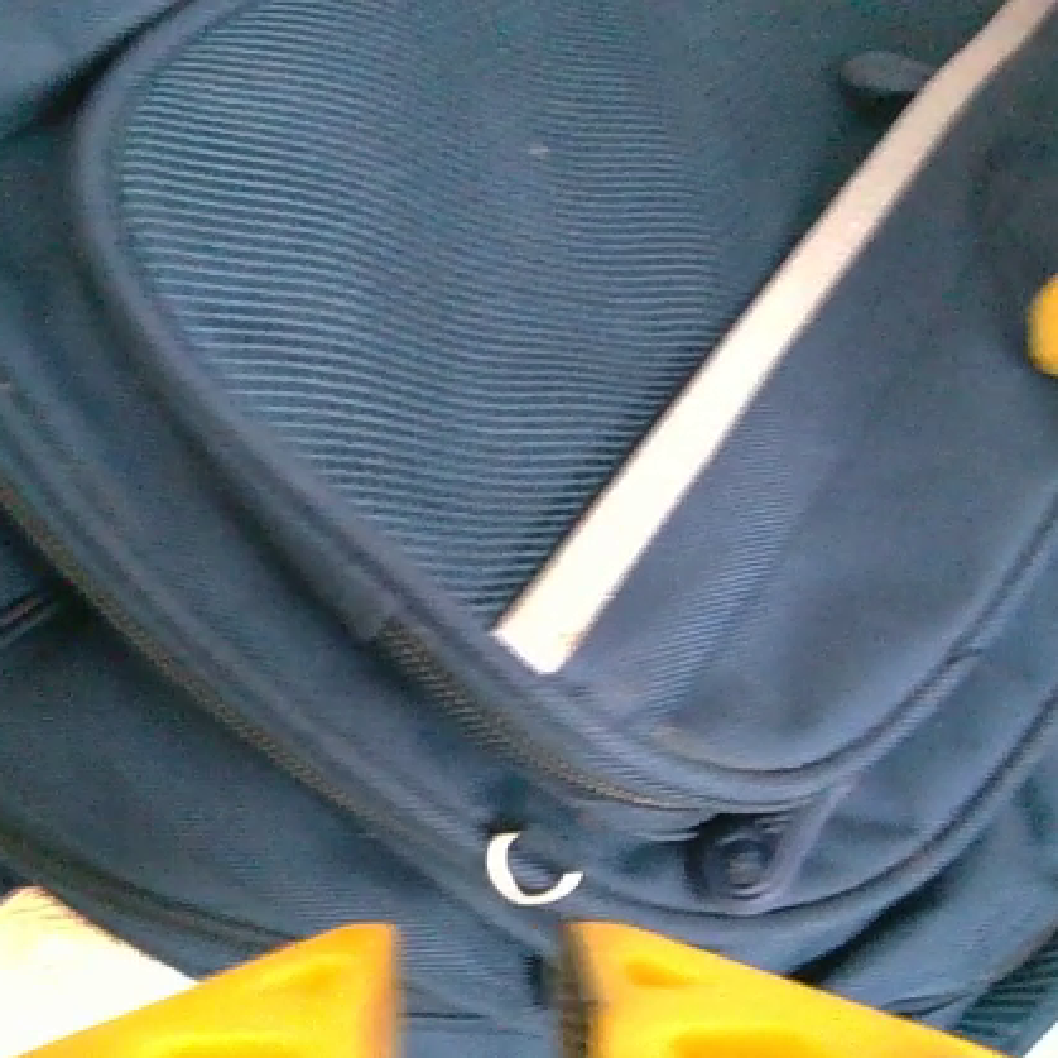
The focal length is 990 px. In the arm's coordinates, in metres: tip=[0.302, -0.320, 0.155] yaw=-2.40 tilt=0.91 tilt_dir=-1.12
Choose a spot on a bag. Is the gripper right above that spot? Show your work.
Bag: pixel (281, 503)
Going straight down, the gripper lands at: (415, 979)
Gap right in the picture ≈ -0.020 m
Gap up in the picture ≈ 0.059 m
Picture right, in the arm's axes = (cos(yaw), sin(yaw)) = (cos(-2.40), sin(-2.40)) = (-0.737, -0.675)
Picture up, in the arm's axes = (-sin(yaw), cos(yaw)) = (0.675, -0.737)
Move = gap right × picture right + gap up × picture up = -0.020 × (-0.737, -0.675) + 0.059 × (0.675, -0.737) = (0.055, -0.030) m
New position = tip + move = (0.302, -0.320) + (0.055, -0.030) = (0.357, -0.350) m
Length of the move = √(0.055² + (-0.030)²) = 0.063 m
Lined up (within 0.02 m)? 0.063 ≥ 0.02, so no
